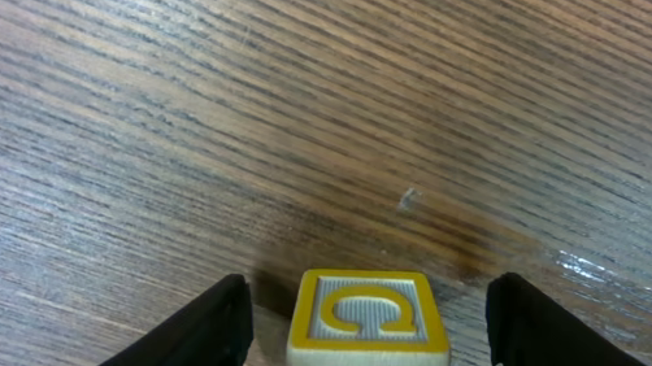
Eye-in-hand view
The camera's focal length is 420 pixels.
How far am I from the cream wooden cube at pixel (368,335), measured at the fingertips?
roughly 16 millimetres

